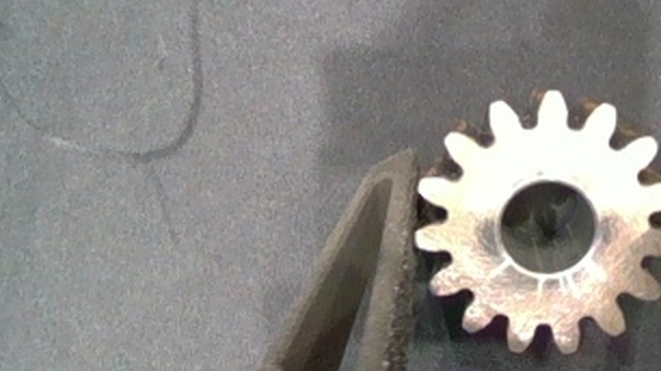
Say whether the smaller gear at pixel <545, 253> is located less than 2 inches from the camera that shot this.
no
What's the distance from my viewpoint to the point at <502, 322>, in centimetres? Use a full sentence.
In camera coordinates, the point at <502, 322> has a depth of 13.4 centimetres.
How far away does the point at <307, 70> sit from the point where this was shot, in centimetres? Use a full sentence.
The distance from the camera to the point at <307, 70> is 13.4 centimetres.
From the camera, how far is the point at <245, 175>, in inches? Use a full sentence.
Seen from the camera, the point at <245, 175> lies at a depth of 5.5 inches.
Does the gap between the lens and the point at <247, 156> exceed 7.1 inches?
no
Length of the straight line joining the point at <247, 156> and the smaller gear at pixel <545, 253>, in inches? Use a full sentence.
As the crow flies, the point at <247, 156> to the smaller gear at pixel <545, 253> is 2.3 inches.
